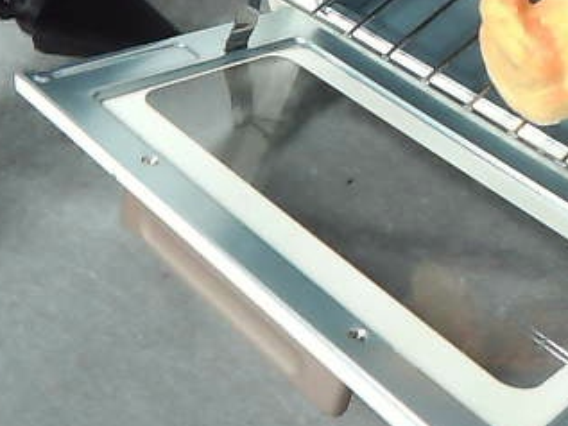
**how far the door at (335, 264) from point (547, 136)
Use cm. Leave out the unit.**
13.6

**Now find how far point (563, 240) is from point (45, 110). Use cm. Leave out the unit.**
24.4

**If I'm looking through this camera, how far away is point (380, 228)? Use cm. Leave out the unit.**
41.3

